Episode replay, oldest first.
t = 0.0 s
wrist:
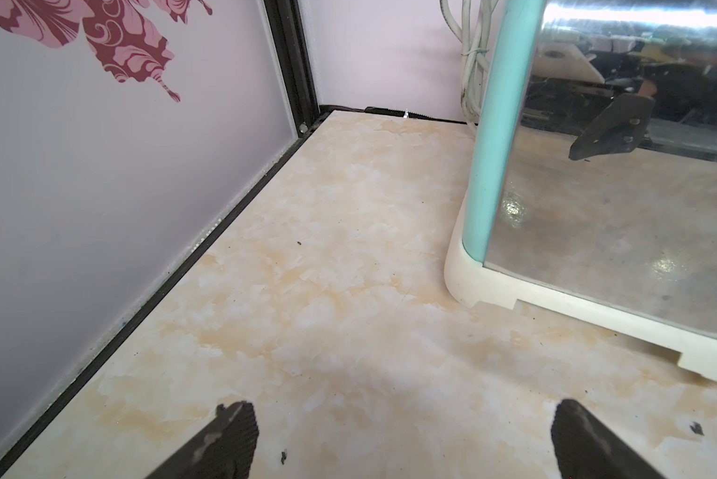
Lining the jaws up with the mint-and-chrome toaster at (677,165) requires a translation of 4.3 inches right and 2.3 inches up.
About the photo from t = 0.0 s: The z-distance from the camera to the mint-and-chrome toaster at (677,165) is 4.8 inches.
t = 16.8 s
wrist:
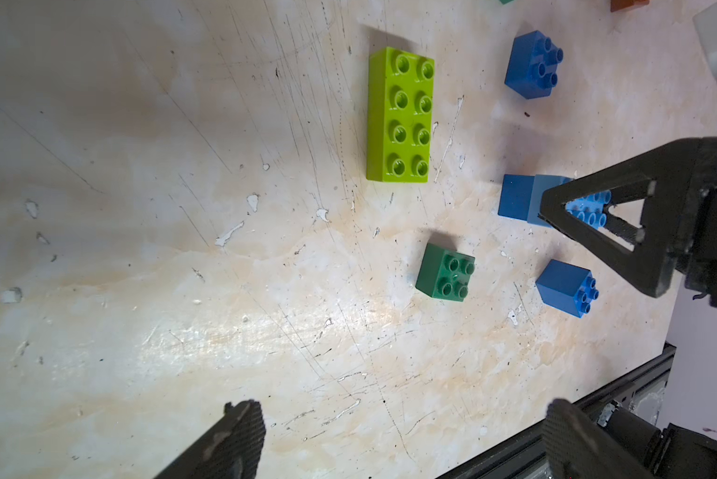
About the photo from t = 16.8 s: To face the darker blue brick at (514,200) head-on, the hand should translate 3.5 inches right and 0.2 inches up.
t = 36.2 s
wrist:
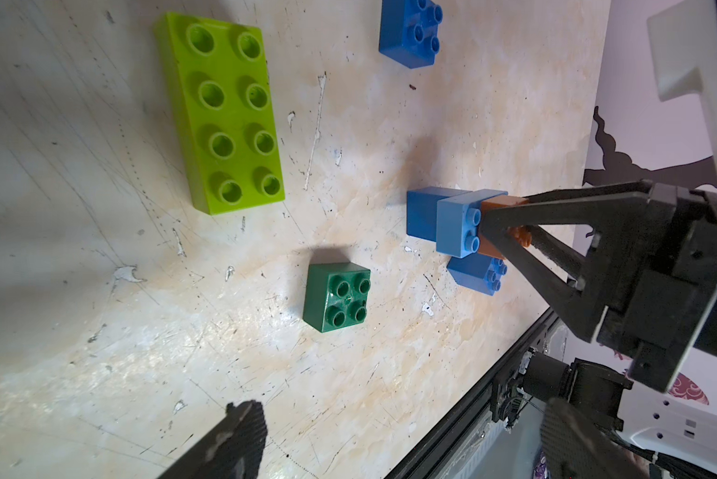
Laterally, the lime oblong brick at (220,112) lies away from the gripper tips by 2.6 inches left.
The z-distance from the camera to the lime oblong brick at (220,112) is 4.5 inches.
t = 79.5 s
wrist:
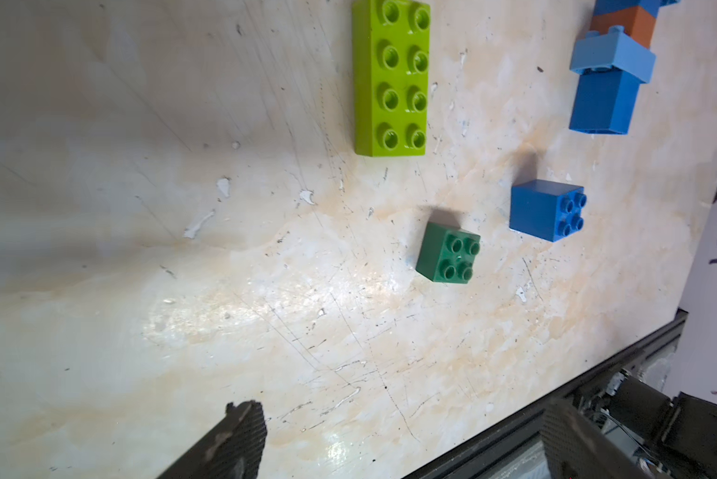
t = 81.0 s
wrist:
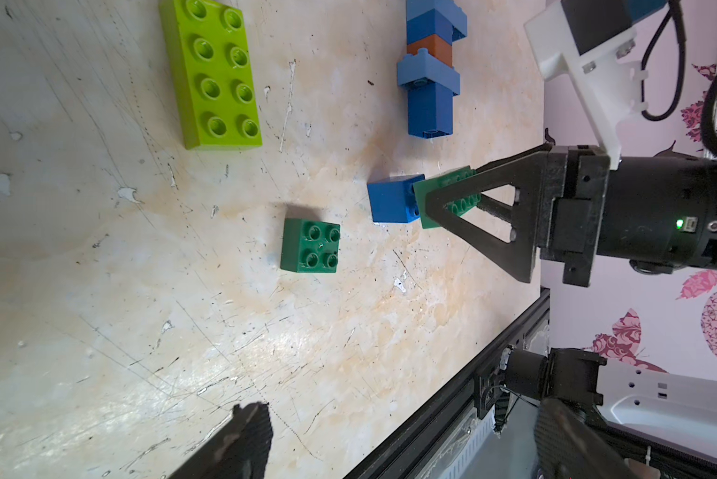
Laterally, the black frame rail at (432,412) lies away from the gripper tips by 1.5 inches right.
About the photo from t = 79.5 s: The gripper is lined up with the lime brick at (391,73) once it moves 0.1 inches left and 3.4 inches up.
